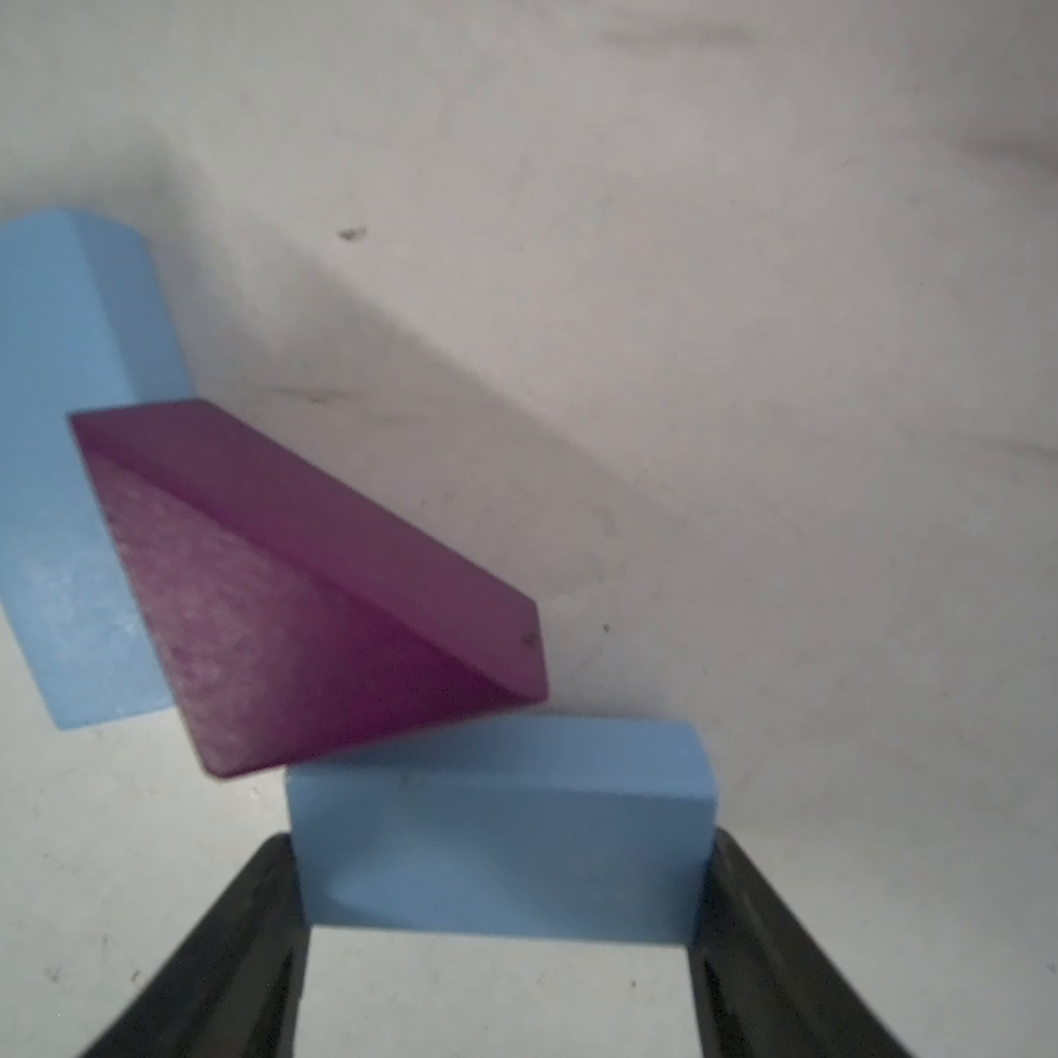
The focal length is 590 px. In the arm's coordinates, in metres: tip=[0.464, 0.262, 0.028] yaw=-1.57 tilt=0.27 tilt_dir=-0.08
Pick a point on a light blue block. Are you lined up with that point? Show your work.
Light blue block: pixel (502, 826)
Spot straight below the gripper: (505, 867)
Error right in the picture ≈ -0.001 m
Error up in the picture ≈ 0.014 m
Picture right, in the arm's axes = (cos(yaw), sin(yaw)) = (cos(-1.57), sin(-1.57)) = (0.001, -1.000)
Picture up, in the arm's axes = (-sin(yaw), cos(yaw)) = (1.000, 0.001)
Move = error right · picture right + error up · picture up = -0.001 · (0.001, -1.000) + 0.014 · (1.000, 0.001) = (0.014, 0.001) m
Goal = tip + move = (0.464, 0.262) + (0.014, 0.001) = (0.478, 0.263) m
Distance to move = √(0.014² + 0.001²) = 0.014 m
Lined up (within 0.02 m)? 0.014 < 0.02, so yes
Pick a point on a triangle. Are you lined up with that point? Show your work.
Triangle: pixel (304, 597)
Spot straight below the gripper: (505, 867)
Error right in the picture ≈ -0.023 m
Error up in the picture ≈ 0.049 m
Picture right, in the arm's axes = (cos(yaw), sin(yaw)) = (cos(-1.57), sin(-1.57)) = (0.001, -1.000)
Picture up, in the arm's axes = (-sin(yaw), cos(yaw)) = (1.000, 0.001)
Move = error right · picture right + error up · picture up = -0.023 · (0.001, -1.000) + 0.049 · (1.000, 0.001) = (0.049, 0.023) m
Goal = tip + move = (0.464, 0.262) + (0.049, 0.023) = (0.513, 0.285) m
Distance to move = √(0.049² + 0.023²) = 0.054 m
Lined up (within 0.02 m)? 0.054 ≥ 0.02, so no
